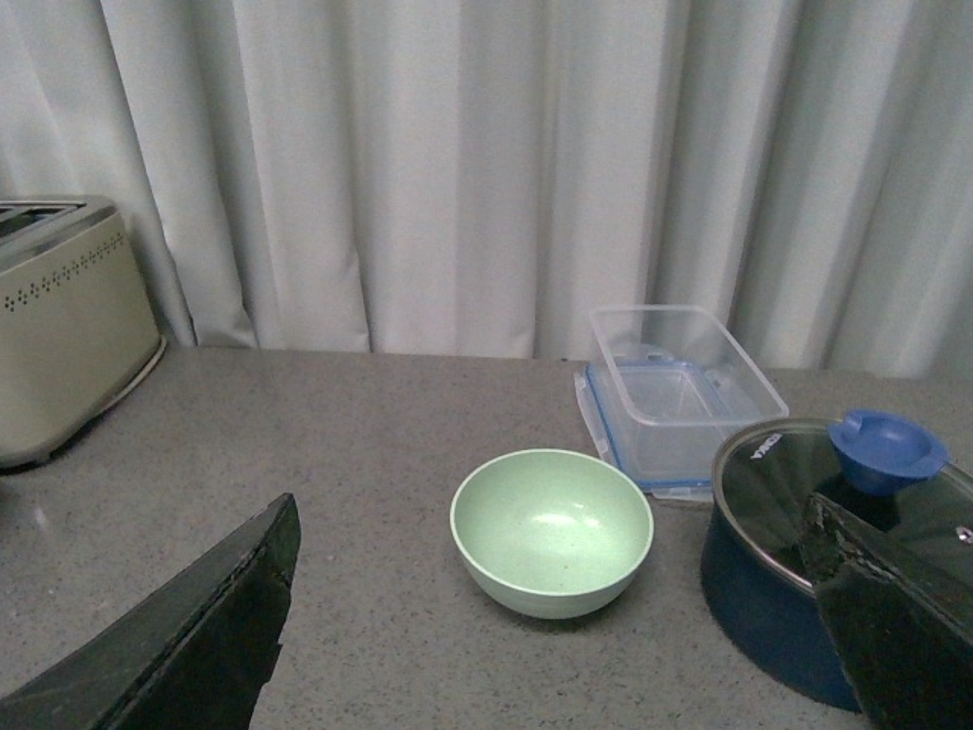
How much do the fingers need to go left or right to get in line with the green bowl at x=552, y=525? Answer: Right 1.6 in
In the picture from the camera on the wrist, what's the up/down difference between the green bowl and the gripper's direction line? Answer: Down 10.3 in
